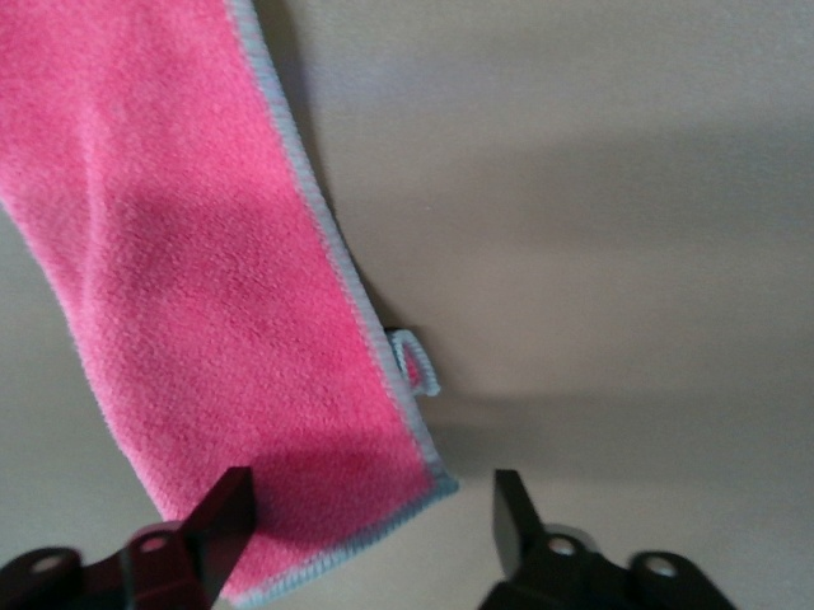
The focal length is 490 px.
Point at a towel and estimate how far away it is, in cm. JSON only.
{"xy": [202, 292], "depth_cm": 15.4}
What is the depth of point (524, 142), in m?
0.14
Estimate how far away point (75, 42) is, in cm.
13.5
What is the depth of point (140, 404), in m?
0.15
